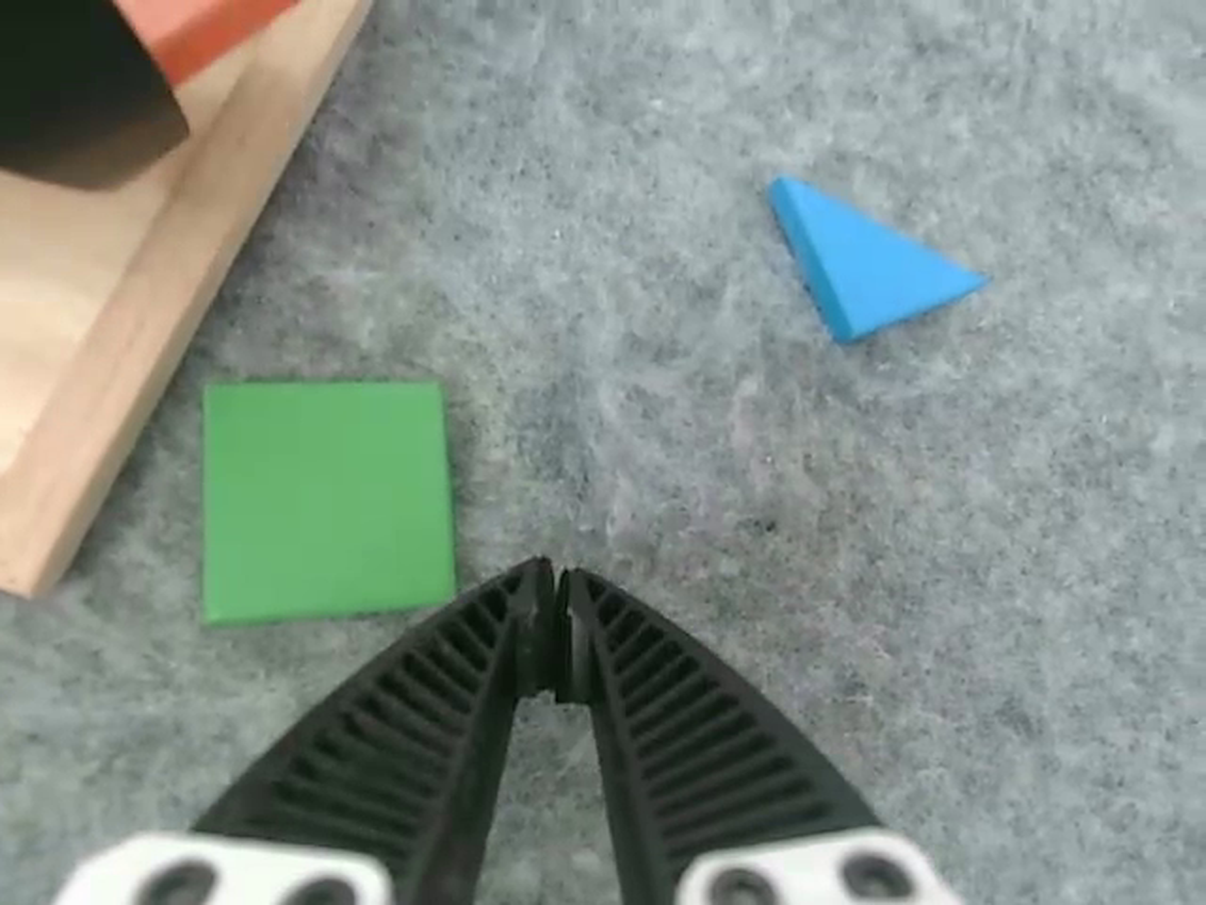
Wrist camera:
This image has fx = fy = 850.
the green square at 325,493 physical width (centimeters) ... 3.7
